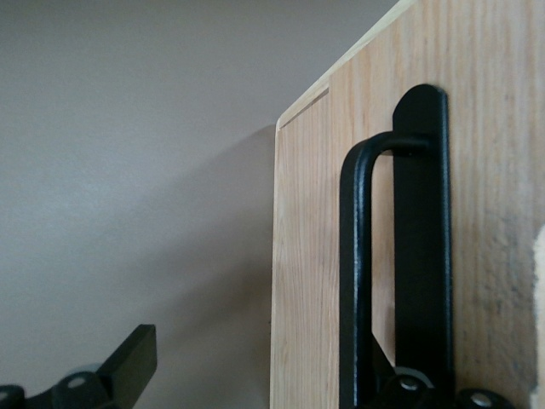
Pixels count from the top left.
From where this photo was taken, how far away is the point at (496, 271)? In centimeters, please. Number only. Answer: 10.0
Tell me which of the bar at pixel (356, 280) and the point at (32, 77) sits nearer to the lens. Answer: bar at pixel (356, 280)
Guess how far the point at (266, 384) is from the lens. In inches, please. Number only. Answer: 13.8
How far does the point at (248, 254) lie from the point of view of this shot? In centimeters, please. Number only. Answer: 34.3
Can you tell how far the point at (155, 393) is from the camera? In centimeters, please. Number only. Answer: 31.3
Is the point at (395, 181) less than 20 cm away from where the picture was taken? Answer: yes
